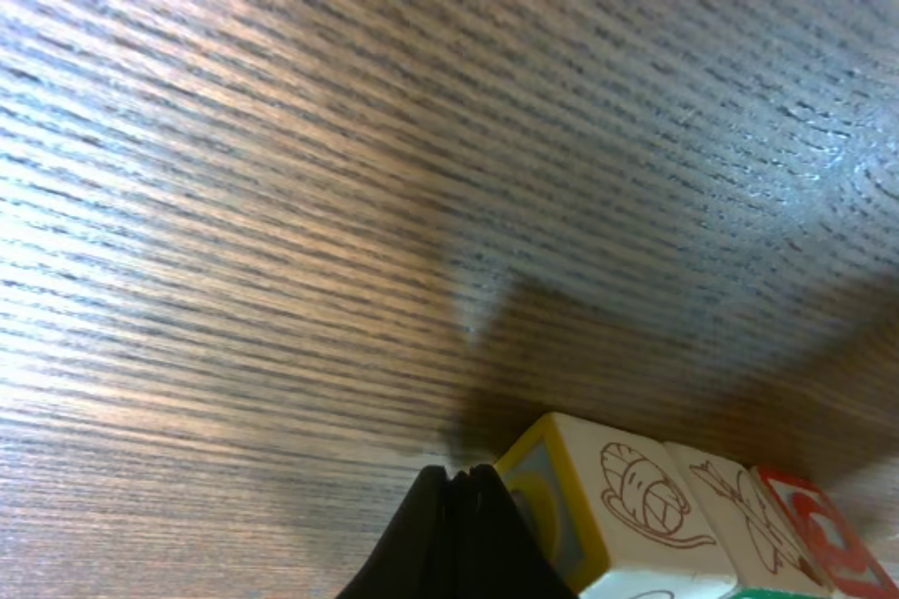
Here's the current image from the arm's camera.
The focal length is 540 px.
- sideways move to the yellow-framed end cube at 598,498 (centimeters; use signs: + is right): 2.3
